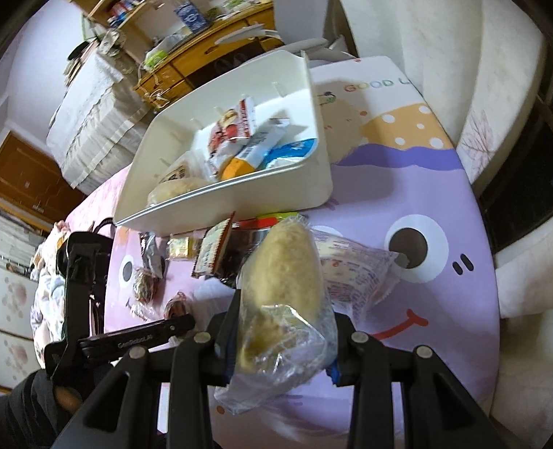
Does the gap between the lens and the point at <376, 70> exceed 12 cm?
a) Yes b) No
a
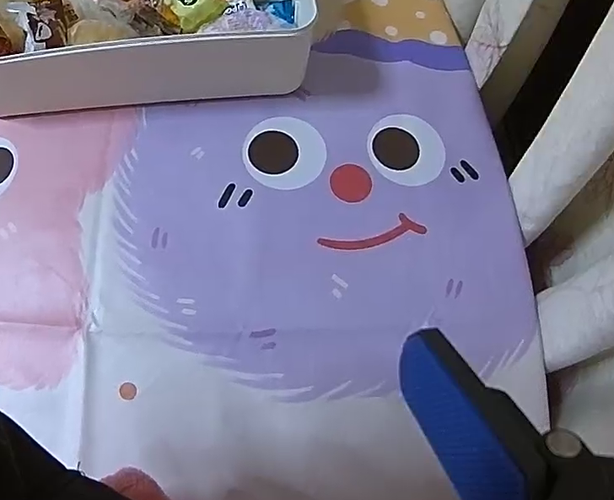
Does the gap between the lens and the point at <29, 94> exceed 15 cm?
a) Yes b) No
a
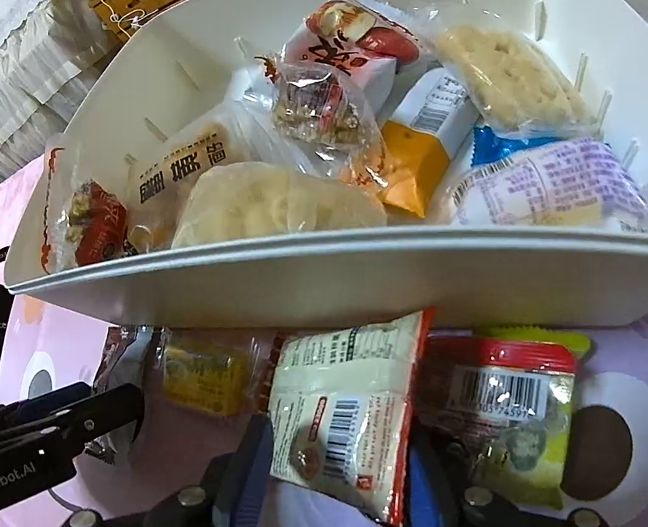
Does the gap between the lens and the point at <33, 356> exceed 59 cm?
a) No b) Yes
a
